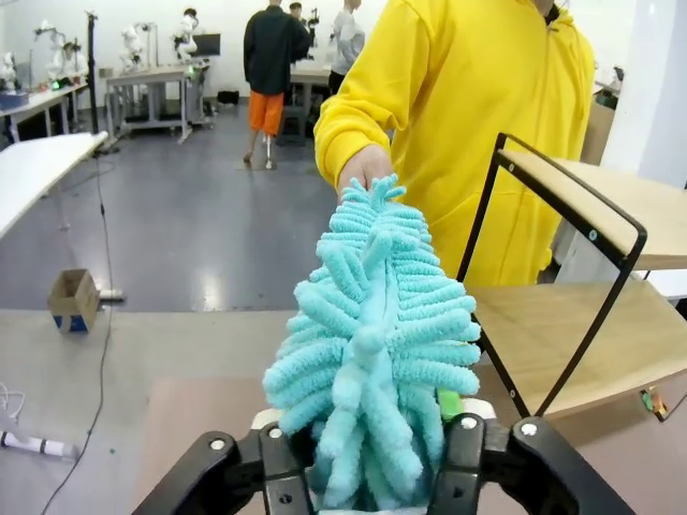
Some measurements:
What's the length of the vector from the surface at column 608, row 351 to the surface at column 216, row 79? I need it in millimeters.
5870 mm
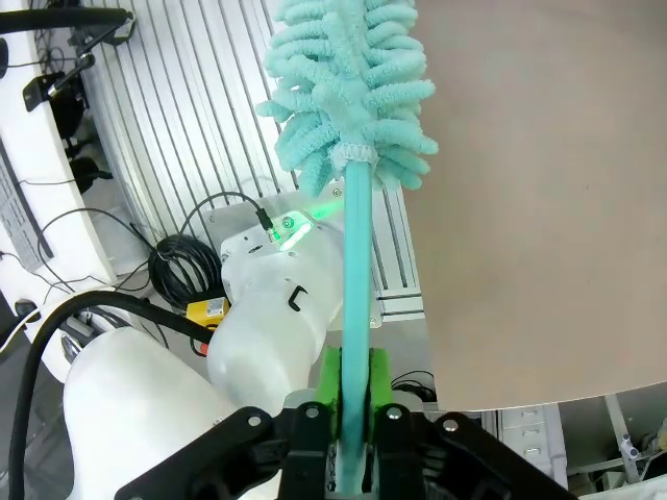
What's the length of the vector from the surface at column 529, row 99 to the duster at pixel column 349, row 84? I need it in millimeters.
215 mm
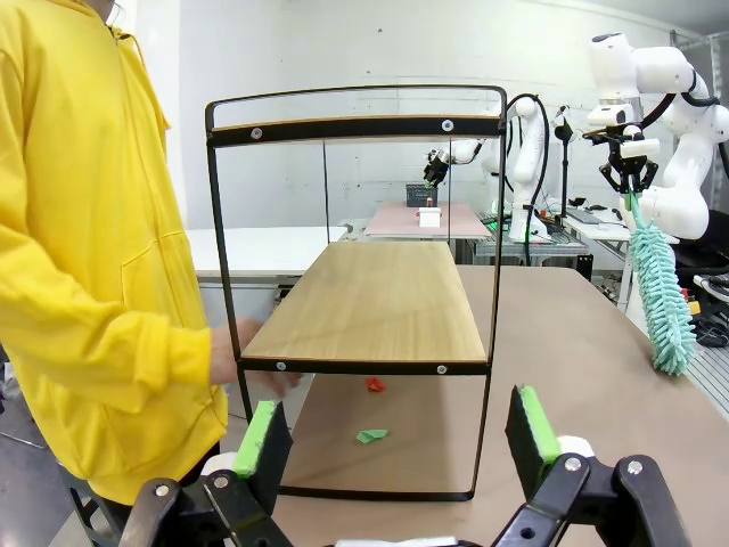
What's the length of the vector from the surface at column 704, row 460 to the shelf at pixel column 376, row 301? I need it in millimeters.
443 mm
